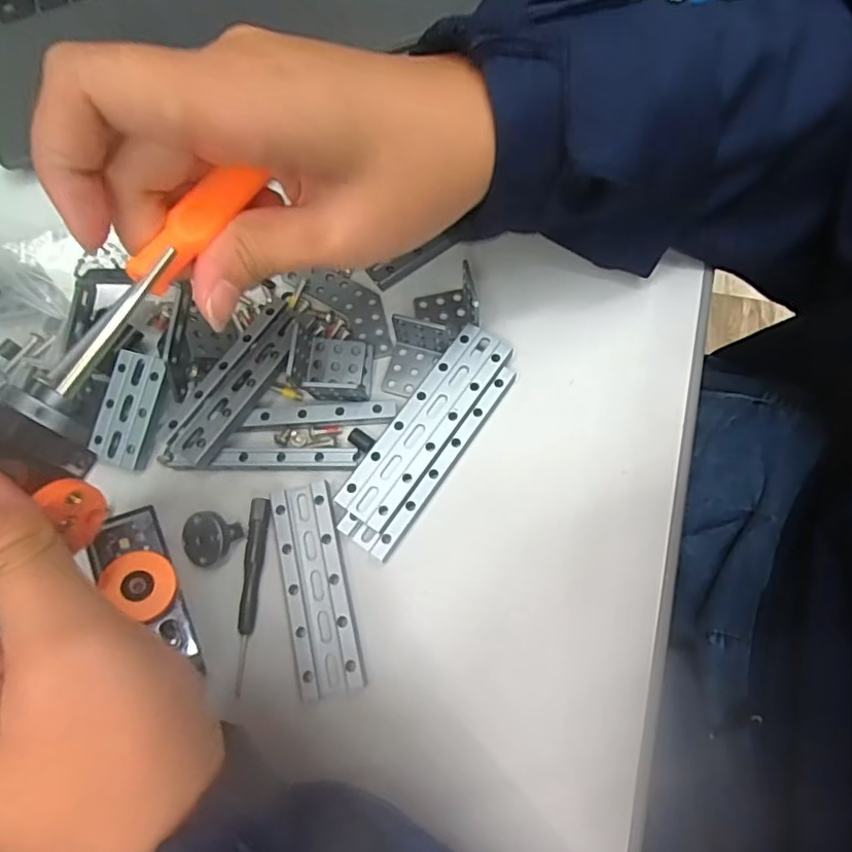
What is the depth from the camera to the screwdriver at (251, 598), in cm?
23.3
